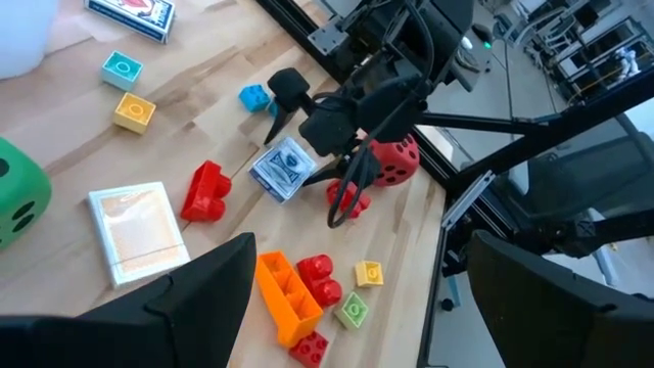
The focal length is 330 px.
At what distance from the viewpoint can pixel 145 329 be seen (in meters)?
0.053

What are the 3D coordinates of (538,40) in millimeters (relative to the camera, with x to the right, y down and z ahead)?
(2950, -2079, 4640)

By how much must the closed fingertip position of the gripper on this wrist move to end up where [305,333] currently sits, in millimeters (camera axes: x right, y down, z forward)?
(-36, 135, 238)

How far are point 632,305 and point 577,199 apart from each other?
1.956m

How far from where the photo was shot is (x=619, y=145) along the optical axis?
5.473ft

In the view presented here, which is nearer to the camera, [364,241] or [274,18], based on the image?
[364,241]

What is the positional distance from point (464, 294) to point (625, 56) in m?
4.388

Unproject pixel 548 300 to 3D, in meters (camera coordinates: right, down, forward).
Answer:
(0.047, 0.024, 0.070)

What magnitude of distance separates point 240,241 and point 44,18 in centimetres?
34.4

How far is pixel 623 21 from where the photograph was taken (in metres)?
4.169

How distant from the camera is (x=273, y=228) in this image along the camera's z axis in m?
0.425

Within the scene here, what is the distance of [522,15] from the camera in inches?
178.77

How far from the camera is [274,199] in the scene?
446 mm

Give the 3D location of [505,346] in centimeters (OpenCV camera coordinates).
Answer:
(4.6, 4.1, 8.5)

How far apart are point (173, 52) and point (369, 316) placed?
1.489 ft

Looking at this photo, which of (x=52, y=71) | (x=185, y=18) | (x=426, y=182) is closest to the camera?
(x=52, y=71)

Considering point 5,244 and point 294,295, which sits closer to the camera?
point 5,244

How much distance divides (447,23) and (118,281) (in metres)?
0.417

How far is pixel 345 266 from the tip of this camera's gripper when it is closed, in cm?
37.2

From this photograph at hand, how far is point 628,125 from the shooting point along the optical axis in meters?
1.508

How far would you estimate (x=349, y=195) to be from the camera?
1.607 feet

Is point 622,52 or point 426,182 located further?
point 622,52

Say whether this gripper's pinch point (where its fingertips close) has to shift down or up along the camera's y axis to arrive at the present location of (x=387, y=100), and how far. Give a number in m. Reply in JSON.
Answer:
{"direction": "up", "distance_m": 0.106}

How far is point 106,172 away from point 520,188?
1.301 meters

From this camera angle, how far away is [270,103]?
51.2 centimetres

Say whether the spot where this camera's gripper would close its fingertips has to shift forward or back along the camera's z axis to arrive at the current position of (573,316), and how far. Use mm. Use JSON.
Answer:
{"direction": "back", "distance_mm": 45}

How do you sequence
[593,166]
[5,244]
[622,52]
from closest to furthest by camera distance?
[5,244] < [593,166] < [622,52]
